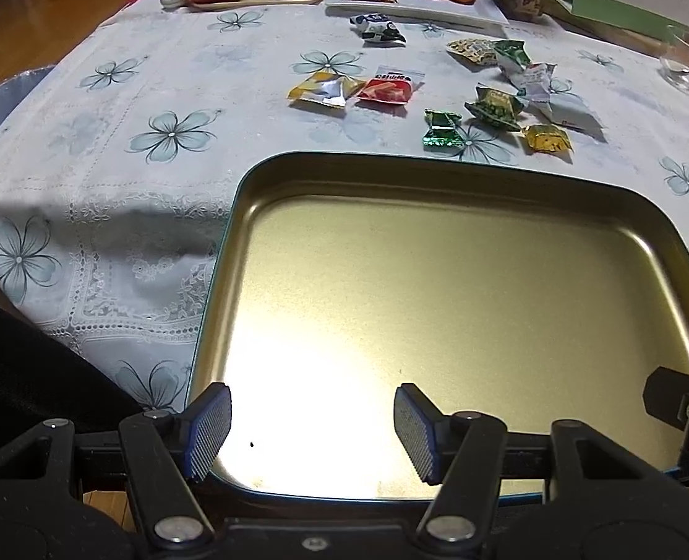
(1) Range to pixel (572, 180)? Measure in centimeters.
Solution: Around 29.3 centimeters.
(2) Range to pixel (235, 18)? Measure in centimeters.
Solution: Around 53.5 centimeters.
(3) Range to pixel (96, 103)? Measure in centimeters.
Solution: Around 40.3 centimeters.
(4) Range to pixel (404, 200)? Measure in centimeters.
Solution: Around 30.9 centimeters.
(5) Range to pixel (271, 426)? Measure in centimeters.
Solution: Around 21.4 centimeters.
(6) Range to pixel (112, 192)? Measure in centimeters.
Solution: Around 31.8 centimeters.
